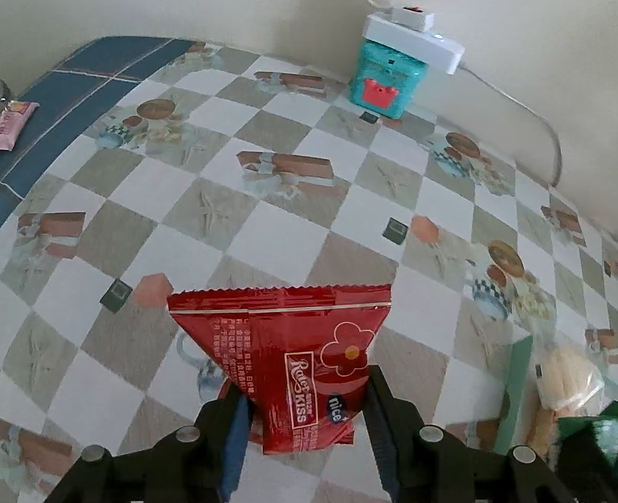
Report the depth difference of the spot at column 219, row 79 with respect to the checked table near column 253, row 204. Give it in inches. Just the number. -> 3.9
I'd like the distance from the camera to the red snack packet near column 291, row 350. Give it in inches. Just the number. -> 3.9
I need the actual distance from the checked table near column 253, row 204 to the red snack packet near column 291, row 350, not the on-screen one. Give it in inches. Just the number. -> 7.8
